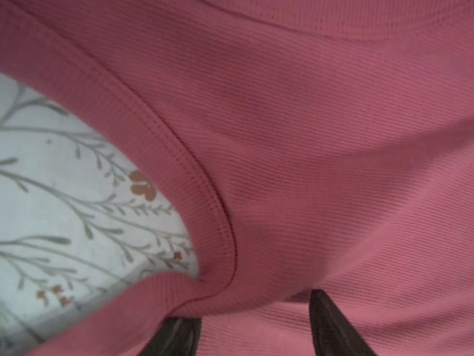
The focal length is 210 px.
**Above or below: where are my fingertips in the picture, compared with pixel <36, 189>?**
below

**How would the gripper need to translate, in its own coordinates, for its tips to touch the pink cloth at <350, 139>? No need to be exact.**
right 40 millimeters / up 64 millimeters / forward 24 millimeters

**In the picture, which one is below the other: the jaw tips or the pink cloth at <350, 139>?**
the jaw tips

